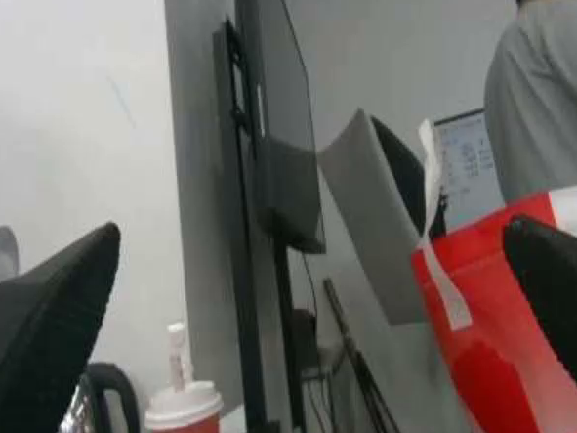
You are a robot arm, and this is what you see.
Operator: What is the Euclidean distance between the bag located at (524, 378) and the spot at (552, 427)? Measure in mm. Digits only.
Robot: 30
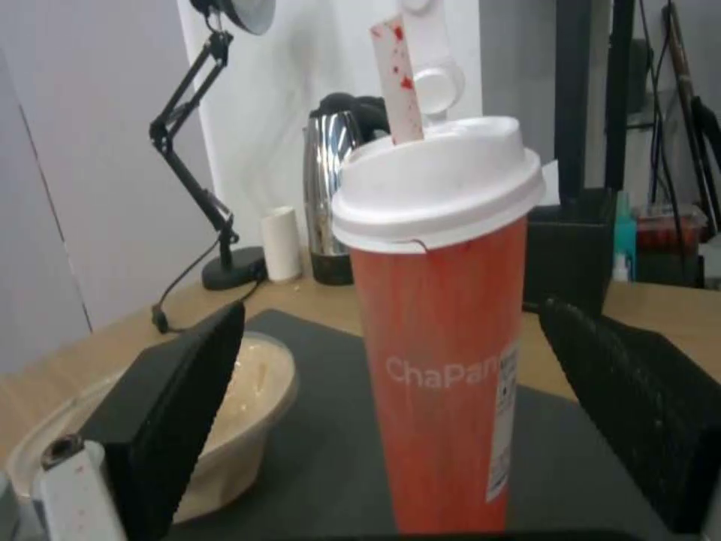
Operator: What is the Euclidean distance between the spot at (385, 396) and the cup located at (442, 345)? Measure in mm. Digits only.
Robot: 39
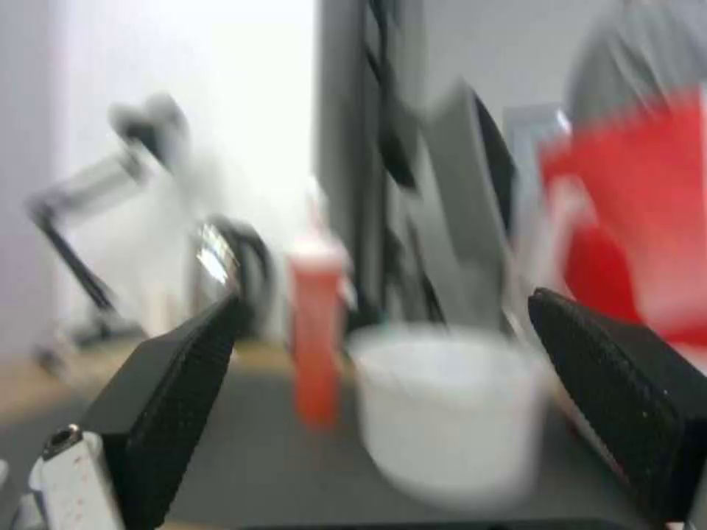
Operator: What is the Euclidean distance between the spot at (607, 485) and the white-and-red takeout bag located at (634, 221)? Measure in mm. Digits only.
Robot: 176
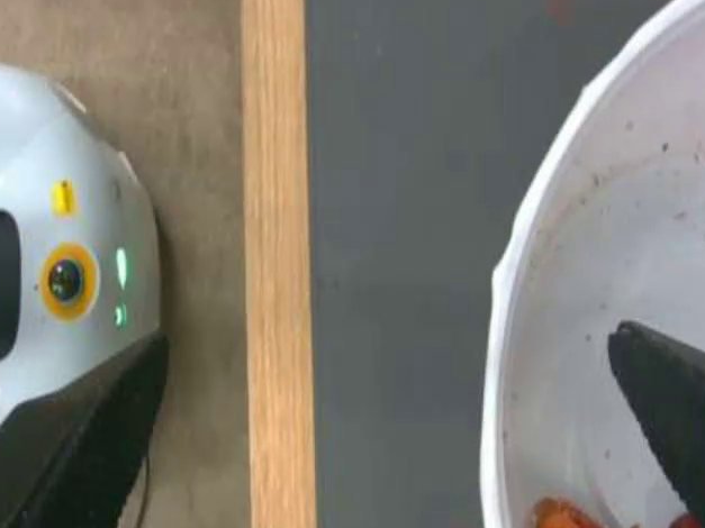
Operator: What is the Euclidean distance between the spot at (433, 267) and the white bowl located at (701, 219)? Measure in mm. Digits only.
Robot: 126
